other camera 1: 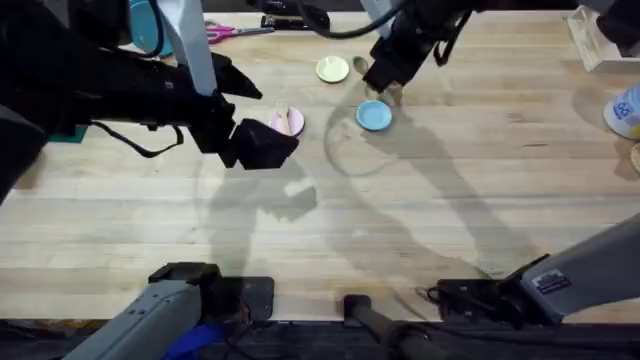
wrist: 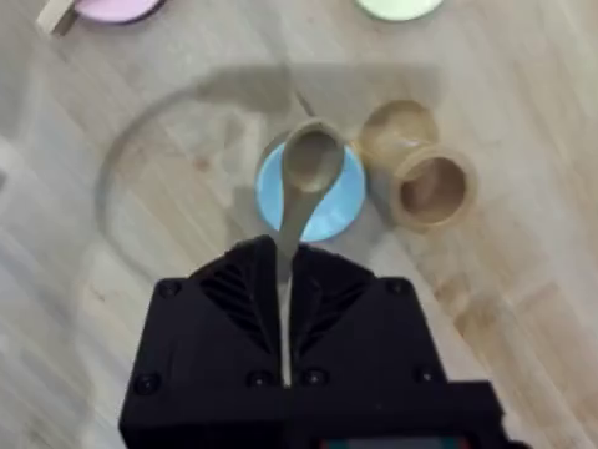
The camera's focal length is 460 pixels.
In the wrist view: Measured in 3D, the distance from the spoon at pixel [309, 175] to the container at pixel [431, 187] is 6 inches.
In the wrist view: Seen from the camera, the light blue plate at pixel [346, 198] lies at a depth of 13 inches.
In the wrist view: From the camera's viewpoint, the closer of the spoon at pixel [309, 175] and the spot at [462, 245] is the spoon at pixel [309, 175].
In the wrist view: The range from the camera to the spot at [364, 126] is 13 inches.
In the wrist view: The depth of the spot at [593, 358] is 17 inches.
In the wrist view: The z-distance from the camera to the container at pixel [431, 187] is 12 inches.
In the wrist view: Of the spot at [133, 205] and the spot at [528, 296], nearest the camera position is the spot at [133, 205].
